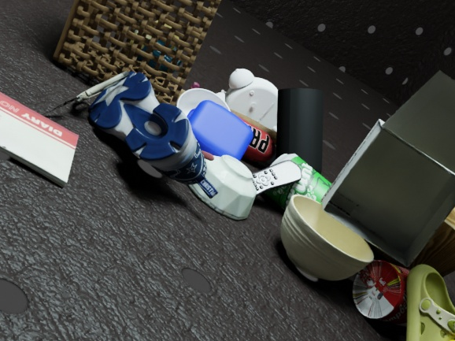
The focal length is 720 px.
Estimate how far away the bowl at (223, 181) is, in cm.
110.9
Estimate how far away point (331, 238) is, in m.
1.048
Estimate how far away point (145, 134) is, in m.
1.014
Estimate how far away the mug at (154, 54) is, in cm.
143.8
